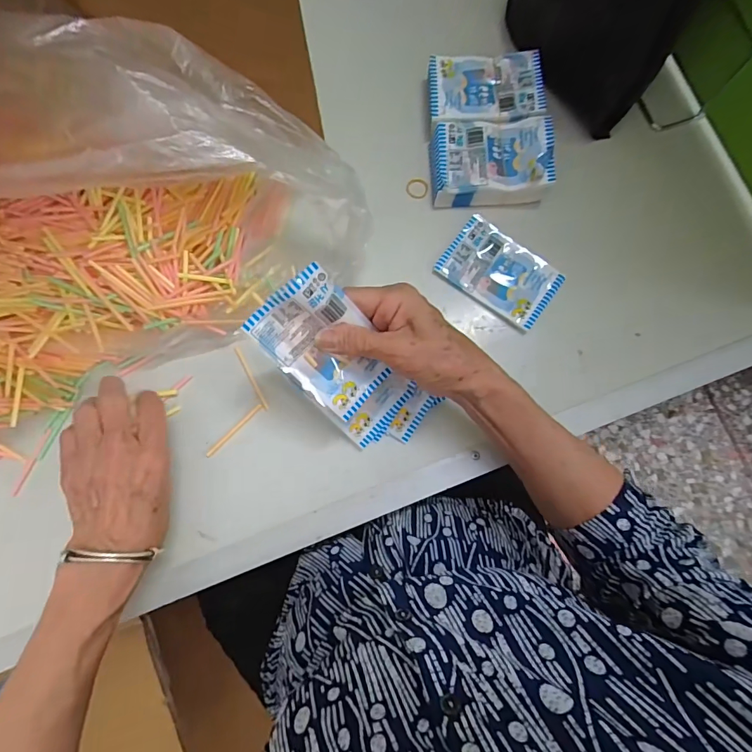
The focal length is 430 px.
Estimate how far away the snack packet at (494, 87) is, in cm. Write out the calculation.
Edges: (427, 91), (544, 84)
Physical span ≈ 11.0 cm
Apparent span = √((544 − 427)² + (91 − 84)²) = 117 px
Depth = focal length × physical span / apparent span = 430 × 11.0 / 117 = 40.4 cm
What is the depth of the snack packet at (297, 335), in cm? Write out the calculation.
Edges: (271, 294), (370, 395)
Physical span ≈ 9.9 cm
Apparent span = √((370 − 271)² + (395 − 294)²) = 141 px
Depth = focal length × physical span / apparent span = 430 × 9.9 / 141 = 30.2 cm
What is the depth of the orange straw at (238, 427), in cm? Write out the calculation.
Edges: (206, 457), (262, 405)
Physical span ≈ 6.7 cm
Apparent span = √((262 − 206)² + (457 − 405)²) = 76 px
Depth = focal length × physical span / apparent span = 430 × 6.7 / 76 = 37.9 cm
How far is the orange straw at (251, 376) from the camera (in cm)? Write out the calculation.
Edges: (235, 347), (266, 410)
Physical span ≈ 6.2 cm
Apparent span = √((266 − 235)² + (410 − 347)²) = 70 px
Depth = focal length × physical span / apparent span = 430 × 6.2 / 70 = 38.1 cm
